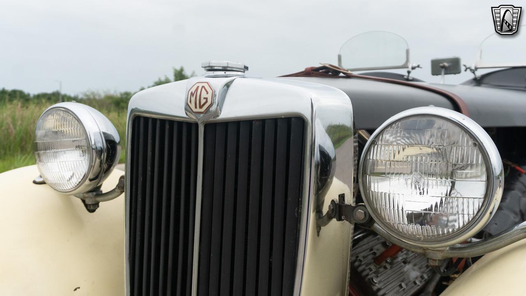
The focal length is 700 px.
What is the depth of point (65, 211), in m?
1.469
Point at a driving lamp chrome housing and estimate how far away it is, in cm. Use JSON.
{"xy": [430, 177], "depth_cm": 109.9}
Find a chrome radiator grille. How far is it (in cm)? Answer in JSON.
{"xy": [226, 206], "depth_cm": 121.7}
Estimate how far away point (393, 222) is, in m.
1.123
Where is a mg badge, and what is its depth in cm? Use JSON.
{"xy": [200, 97], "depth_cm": 122.6}
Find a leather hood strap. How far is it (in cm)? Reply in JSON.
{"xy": [347, 73], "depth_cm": 162.4}
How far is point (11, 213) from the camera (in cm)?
143.4
